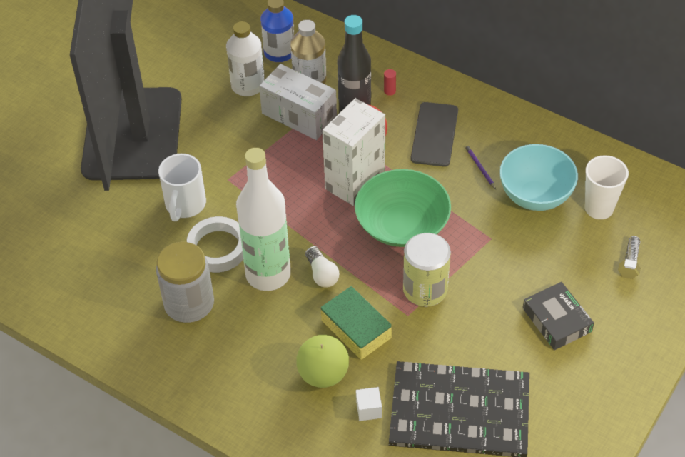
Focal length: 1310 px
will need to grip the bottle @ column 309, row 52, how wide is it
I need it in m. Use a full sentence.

The width of the bottle @ column 309, row 52 is 0.06 metres.

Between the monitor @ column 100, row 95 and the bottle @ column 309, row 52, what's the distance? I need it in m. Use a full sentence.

The bottle @ column 309, row 52 lies at a distance from the monitor @ column 100, row 95 of about 0.45 metres.

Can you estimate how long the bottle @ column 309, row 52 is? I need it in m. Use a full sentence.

The physical length of the bottle @ column 309, row 52 comes to roughly 0.11 metres.

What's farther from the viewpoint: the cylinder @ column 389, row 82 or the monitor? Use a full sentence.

Of the pair the cylinder @ column 389, row 82 and the monitor, the one farther out is the cylinder.

